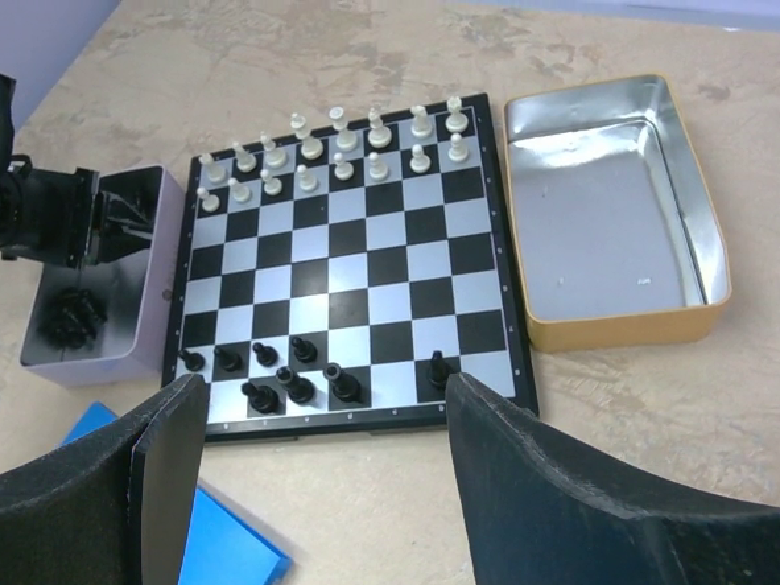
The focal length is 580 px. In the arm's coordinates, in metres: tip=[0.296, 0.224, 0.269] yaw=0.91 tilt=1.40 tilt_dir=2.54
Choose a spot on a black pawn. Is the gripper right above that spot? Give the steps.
Black pawn: pixel (298, 388)
Where the gripper would land: (452, 530)
Offset right in the image ~ -0.097 m
Offset up in the image ~ 0.098 m
Image right, in the arm's axes = (cos(yaw), sin(yaw)) = (cos(0.91), sin(0.91)) = (0.614, 0.790)
Image up, in the arm's axes = (-sin(yaw), cos(yaw)) = (-0.790, 0.614)
Move = offset right * image right + offset up * image up = -0.097 * (0.614, 0.790) + 0.098 * (-0.790, 0.614) = (-0.137, -0.016) m
New position = tip + move = (0.296, 0.224) + (-0.137, -0.016) = (0.159, 0.208) m
Distance to move = sqrt((-0.137)**2 + (-0.016)**2) = 0.138 m
Lined up (within 0.02 m)? 0.138 >= 0.02, so no
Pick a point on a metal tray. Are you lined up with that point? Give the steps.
Metal tray: pixel (614, 217)
Where the gripper would land: (452, 530)
Offset right in the image ~ 0.139 m
Offset up in the image ~ 0.212 m
Image right, in the arm's axes = (cos(yaw), sin(yaw)) = (cos(0.91), sin(0.91)) = (0.614, 0.790)
Image up, in the arm's axes = (-sin(yaw), cos(yaw)) = (-0.790, 0.614)
Move = offset right * image right + offset up * image up = 0.139 * (0.614, 0.790) + 0.212 * (-0.790, 0.614) = (-0.082, 0.240) m
New position = tip + move = (0.296, 0.224) + (-0.082, 0.240) = (0.214, 0.464) m
Distance to move = sqrt((-0.082)**2 + 0.240**2) = 0.254 m
Lined up (within 0.02 m)? 0.254 >= 0.02, so no
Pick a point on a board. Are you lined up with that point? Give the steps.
Board: pixel (360, 264)
Where the gripper would land: (452, 530)
Offset right in the image ~ -0.049 m
Offset up in the image ~ 0.196 m
Image right, in the arm's axes = (cos(yaw), sin(yaw)) = (cos(0.91), sin(0.91)) = (0.614, 0.790)
Image up, in the arm's axes = (-sin(yaw), cos(yaw)) = (-0.790, 0.614)
Move = offset right * image right + offset up * image up = -0.049 * (0.614, 0.790) + 0.196 * (-0.790, 0.614) = (-0.185, 0.082) m
New position = tip + move = (0.296, 0.224) + (-0.185, 0.082) = (0.111, 0.306) m
Distance to move = sqrt((-0.185)**2 + 0.082**2) = 0.202 m
Lined up (within 0.02 m)? 0.202 >= 0.02, so no
